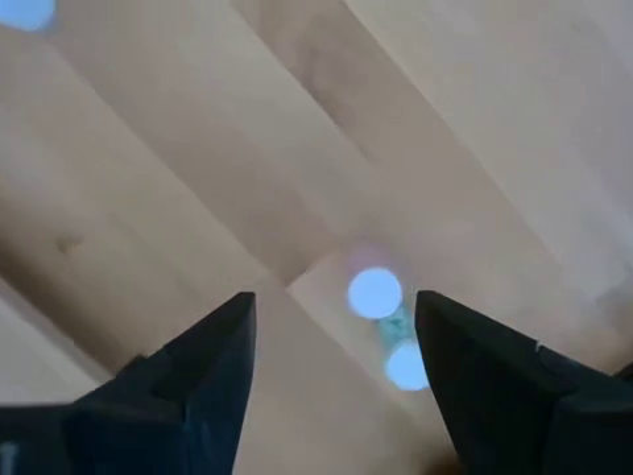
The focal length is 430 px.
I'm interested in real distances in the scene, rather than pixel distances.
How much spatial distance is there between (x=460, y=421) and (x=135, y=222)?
0.239 m

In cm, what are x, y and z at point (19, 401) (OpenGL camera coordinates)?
(-18.3, -10.1, -25.4)

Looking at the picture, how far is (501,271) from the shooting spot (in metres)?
0.270

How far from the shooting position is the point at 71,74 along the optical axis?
25.0 cm

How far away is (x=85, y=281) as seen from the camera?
11.08 inches

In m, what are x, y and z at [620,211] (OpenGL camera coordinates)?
(0.182, 0.015, -0.259)

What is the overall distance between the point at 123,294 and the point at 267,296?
0.321ft

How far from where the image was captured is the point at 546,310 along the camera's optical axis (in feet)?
0.903

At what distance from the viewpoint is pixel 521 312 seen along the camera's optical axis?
276 mm

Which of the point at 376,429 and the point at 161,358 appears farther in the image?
the point at 376,429

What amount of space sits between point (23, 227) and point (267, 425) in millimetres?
215

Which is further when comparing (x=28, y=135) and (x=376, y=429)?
(x=376, y=429)

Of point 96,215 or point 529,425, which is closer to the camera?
point 529,425

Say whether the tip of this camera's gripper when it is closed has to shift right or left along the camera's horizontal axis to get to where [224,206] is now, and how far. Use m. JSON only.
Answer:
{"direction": "left", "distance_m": 0.065}

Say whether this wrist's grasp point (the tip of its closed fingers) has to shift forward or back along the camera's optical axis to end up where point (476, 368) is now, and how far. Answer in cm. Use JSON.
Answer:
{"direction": "back", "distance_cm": 2.8}

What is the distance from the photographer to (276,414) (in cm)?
30.1

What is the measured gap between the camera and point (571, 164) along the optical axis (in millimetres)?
253

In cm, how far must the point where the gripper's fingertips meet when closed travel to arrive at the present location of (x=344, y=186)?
15.9

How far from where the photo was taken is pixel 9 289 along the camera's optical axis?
0.244 meters

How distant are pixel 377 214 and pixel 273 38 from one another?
11.9cm

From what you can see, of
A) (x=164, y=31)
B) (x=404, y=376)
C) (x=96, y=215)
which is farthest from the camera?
(x=96, y=215)

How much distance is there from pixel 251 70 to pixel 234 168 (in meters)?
0.058

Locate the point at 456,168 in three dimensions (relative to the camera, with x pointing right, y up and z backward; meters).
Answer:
(0.083, 0.041, -0.256)

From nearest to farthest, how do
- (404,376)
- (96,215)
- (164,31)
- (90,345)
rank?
(404,376) → (164,31) → (96,215) → (90,345)

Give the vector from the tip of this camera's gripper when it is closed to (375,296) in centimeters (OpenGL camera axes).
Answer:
(2.2, -1.1, -10.2)

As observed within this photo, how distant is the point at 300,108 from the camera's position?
250mm

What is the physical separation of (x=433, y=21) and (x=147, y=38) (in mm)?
164
